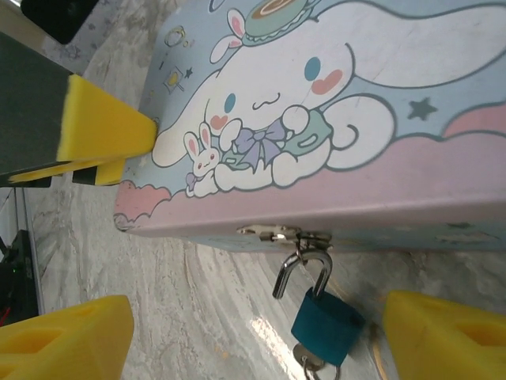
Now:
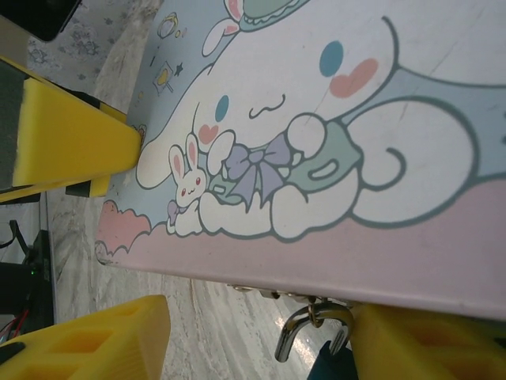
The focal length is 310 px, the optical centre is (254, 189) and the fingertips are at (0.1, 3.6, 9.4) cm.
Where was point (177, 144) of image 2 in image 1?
[191, 131]
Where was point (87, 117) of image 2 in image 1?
[116, 107]
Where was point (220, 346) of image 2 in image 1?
[214, 312]
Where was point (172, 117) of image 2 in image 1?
[185, 110]
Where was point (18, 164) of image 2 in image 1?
[62, 142]
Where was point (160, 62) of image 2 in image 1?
[170, 67]
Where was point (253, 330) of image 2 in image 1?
[244, 295]
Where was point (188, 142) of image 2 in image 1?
[201, 129]
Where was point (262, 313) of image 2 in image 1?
[251, 279]
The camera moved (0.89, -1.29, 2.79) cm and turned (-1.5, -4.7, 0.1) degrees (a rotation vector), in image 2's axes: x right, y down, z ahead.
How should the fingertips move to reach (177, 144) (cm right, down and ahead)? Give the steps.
In image 1: (191, 131)
Lens distortion: small
With the camera's turn undone = (191, 131) rotated by (1.5, 4.7, -0.1) degrees = (217, 123)
Disparity in x = 217 - 177 = 40 px
Pixels from centre = 217 - 254 = -37 px
Depth = (focal length * move right - pixels from centre * move ahead) / disparity = (310 * 0.89 - (-37) * 2.79) / 40 = (275.9 - (-103.23)) / 40 = 379.13 / 40 = 9.5 cm
Right of the camera = (x - centre x) * depth / focal length = (177 - 254) * 9.5 / 310 = -2.4 cm
Down from the camera = (y - centre y) * depth / focal length = (144 - 189) * 9.5 / 310 = -1.4 cm
From the fingertips = (right, down, depth) - fingertips = (-2.4, -1.4, 9.5) - (0.1, 3.6, 9.4) = (-2.5, -5.0, 0.1) cm
Between the fingers? no
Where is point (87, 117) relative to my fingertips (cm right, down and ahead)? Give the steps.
In image 1: (116, 107)
Lens distortion: small
With the camera's turn undone = (116, 107) rotated by (1.5, 4.7, -0.1) degrees = (144, 101)
Disparity in x = 144 - 87 = 57 px
Pixels from centre = 144 - 254 = -110 px
Depth = (focal length * move right - pixels from centre * move ahead) / disparity = (310 * 0.89 - (-110) * 2.79) / 57 = (275.9 - (-306.9)) / 57 = 582.8 / 57 = 10.2 cm
Right of the camera = (x - centre x) * depth / focal length = (87 - 254) * 10.2 / 310 = -5.5 cm
Down from the camera = (y - centre y) * depth / focal length = (117 - 189) * 10.2 / 310 = -2.4 cm
From the fingertips = (right, down, depth) - fingertips = (-5.5, -2.4, 10.2) - (0.1, 3.6, 9.4) = (-5.6, -6.0, 0.8) cm
Between the fingers? no
